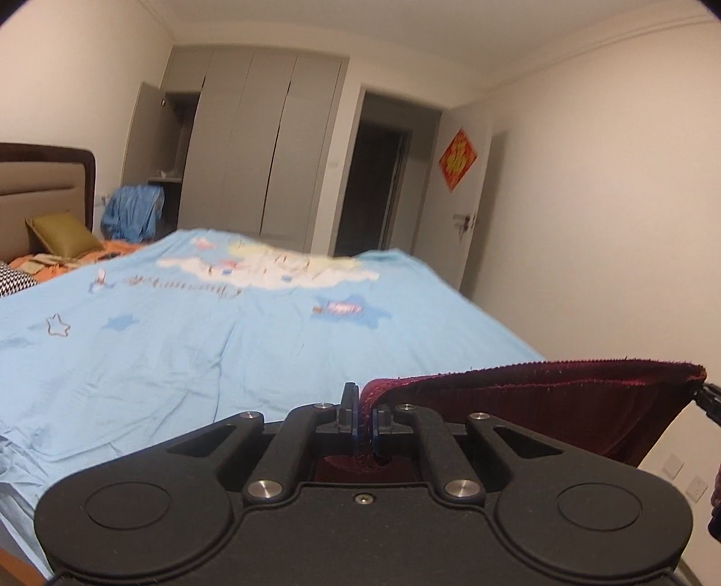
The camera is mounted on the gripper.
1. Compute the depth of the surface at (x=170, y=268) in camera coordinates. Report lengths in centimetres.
116.5 centimetres.
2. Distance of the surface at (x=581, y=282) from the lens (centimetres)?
171.1 centimetres.
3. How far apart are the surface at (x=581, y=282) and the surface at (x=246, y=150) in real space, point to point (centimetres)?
282.5 centimetres.
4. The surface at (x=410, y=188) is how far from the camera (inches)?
161.9 inches.
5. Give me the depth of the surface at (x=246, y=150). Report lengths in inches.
103.7 inches.
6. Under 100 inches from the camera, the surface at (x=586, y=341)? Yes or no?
Yes.
